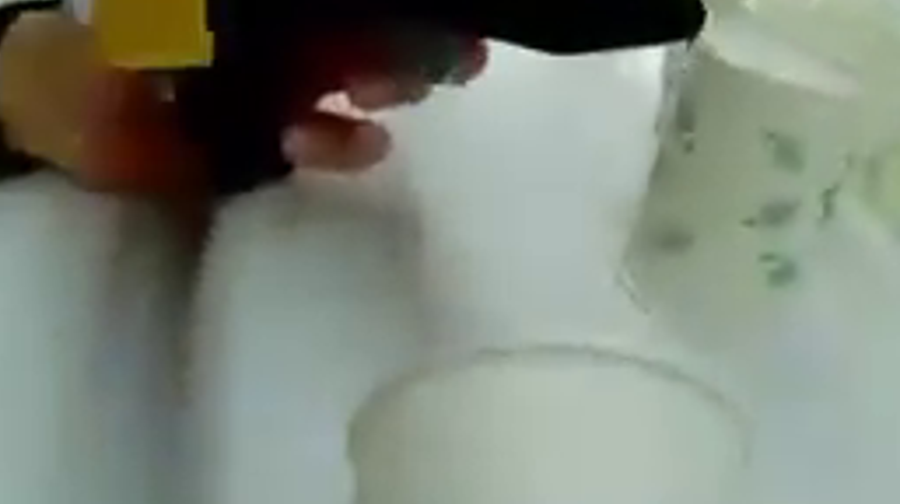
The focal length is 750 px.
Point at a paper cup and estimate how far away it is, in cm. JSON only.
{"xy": [768, 124], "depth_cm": 20.1}
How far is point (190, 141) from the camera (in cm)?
23.8
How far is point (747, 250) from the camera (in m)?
0.218
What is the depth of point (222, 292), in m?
0.214
